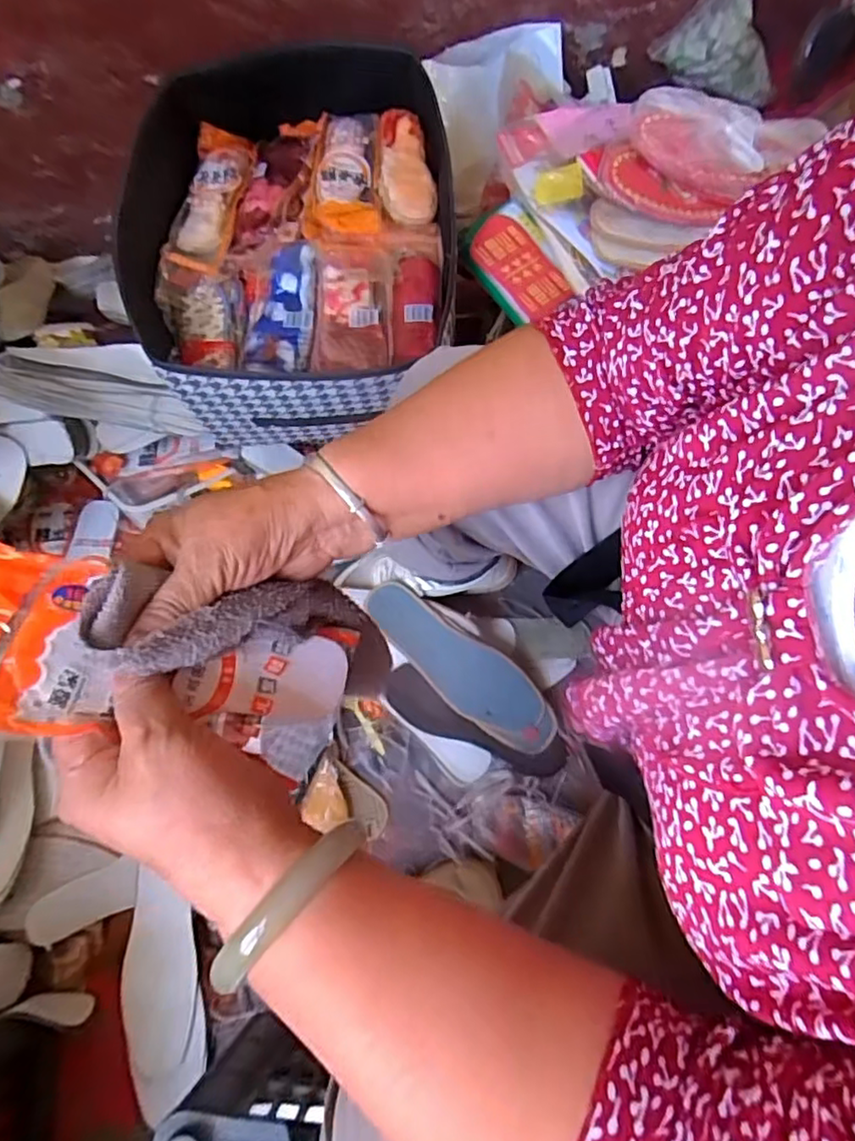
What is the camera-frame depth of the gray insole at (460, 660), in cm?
76.4
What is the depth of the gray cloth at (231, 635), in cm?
32.8
